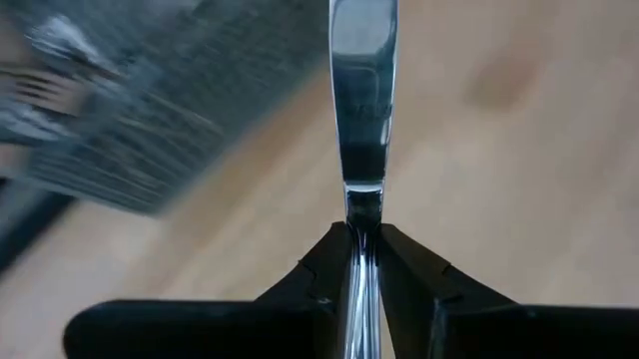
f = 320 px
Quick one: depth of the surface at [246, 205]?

The surface at [246, 205] sits about 0.301 meters away.

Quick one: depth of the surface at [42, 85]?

The surface at [42, 85] sits about 0.181 meters away.

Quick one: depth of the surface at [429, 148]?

The surface at [429, 148] sits about 0.293 meters away.

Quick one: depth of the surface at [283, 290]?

The surface at [283, 290] sits about 0.064 meters away.

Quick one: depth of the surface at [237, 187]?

The surface at [237, 187] sits about 0.308 meters away.

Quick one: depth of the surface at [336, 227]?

The surface at [336, 227] sits about 0.102 meters away.

